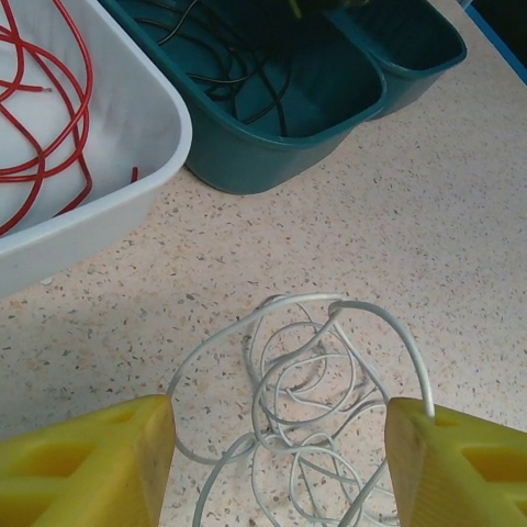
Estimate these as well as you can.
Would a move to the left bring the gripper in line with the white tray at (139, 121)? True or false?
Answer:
True.
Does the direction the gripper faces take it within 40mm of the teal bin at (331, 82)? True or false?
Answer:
False.
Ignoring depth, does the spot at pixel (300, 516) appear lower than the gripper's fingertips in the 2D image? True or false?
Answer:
True.
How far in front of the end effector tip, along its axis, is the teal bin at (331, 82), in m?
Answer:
Estimated 0.299m.
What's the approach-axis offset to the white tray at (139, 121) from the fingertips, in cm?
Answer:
Estimated 17.7cm.
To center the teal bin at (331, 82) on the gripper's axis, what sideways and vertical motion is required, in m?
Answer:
The gripper should go 0.039m right and 0.047m up.
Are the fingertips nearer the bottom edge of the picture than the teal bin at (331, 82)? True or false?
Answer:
True.
